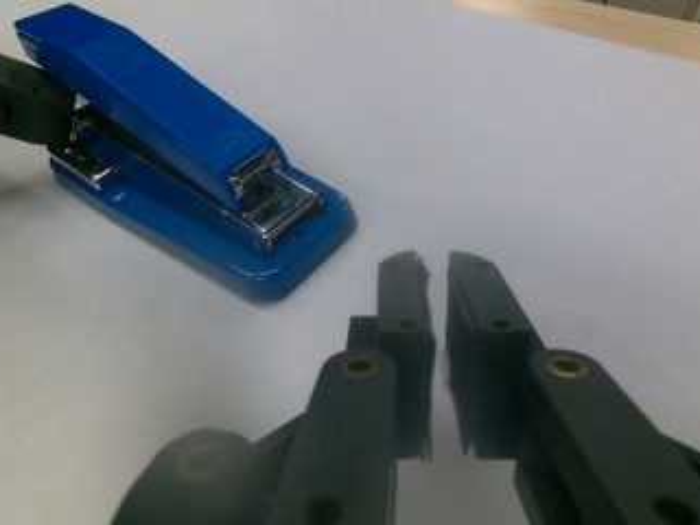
deeper of the surface at <143, 171> and the surface at <243, 77> = the surface at <243, 77>
direct distance the surface at <33, 125>–the surface at <243, 77> = 10.4 centimetres
further back: the surface at <626, 320> or the surface at <31, 167> = the surface at <31, 167>
sensor-to-surface at <20, 202> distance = 20.4 centimetres
